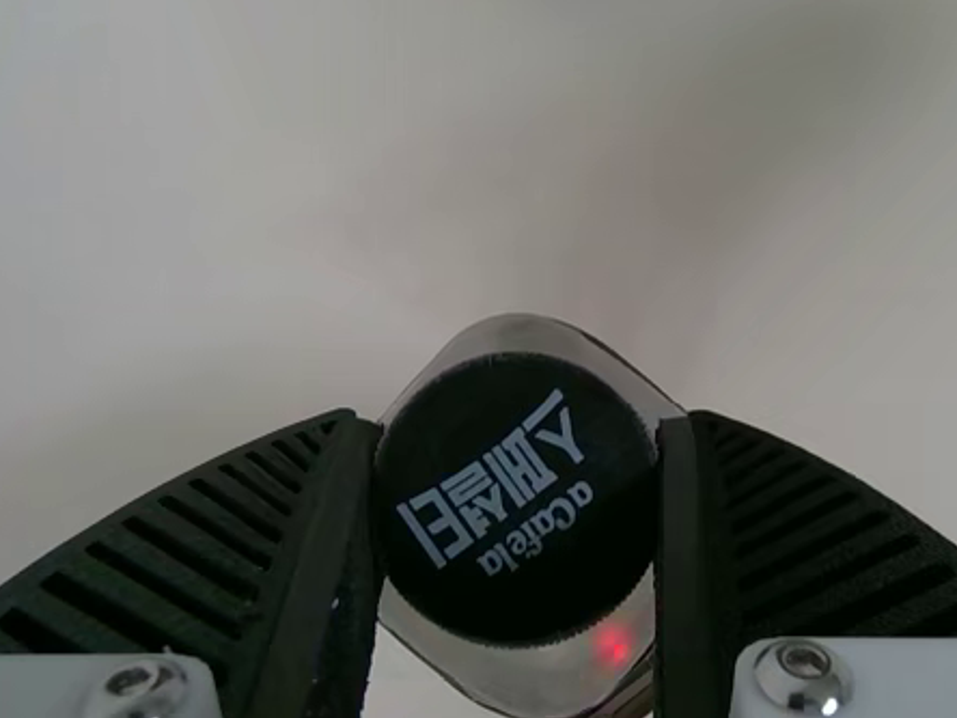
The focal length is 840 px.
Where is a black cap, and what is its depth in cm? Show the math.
Location: (516, 466)
Edge pixels: (517, 354), (517, 643)
Size in the image = 643 - 354 = 289 px
Real size ~ 3.9 cm
Depth = focal length * real size / size in the image = 840 * 3.9 / 289 = 11.3 cm
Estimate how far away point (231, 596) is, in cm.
8.5
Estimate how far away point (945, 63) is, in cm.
40.6
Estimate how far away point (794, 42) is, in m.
0.404
